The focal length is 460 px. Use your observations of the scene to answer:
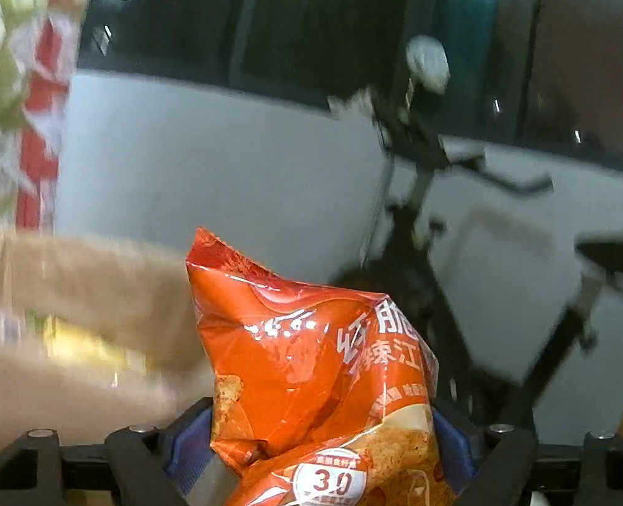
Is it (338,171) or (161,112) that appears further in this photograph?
(338,171)

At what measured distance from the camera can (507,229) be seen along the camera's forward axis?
1.29m

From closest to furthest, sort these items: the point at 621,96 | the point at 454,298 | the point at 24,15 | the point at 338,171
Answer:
the point at 24,15, the point at 621,96, the point at 454,298, the point at 338,171

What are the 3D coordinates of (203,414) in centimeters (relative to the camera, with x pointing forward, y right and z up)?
(11.1, -2.8, -4.1)

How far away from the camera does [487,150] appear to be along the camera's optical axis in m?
1.40

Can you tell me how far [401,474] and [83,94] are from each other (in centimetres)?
118.4

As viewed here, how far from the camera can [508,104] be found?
145.2 cm

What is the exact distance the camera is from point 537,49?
1.33 m

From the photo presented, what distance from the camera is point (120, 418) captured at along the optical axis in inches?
7.29

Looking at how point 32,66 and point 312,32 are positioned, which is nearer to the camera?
point 32,66

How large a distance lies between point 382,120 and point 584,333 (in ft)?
2.52

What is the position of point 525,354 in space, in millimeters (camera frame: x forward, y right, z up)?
(1196, 614, -282)

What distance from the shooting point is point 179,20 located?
1.27 m

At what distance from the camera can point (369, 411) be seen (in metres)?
0.10

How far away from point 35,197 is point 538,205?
4.119 ft

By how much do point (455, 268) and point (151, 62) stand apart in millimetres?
1141

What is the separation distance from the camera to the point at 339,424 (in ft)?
0.35

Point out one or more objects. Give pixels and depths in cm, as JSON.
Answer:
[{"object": "orange chip bag", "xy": [317, 380], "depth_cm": 11.6}]
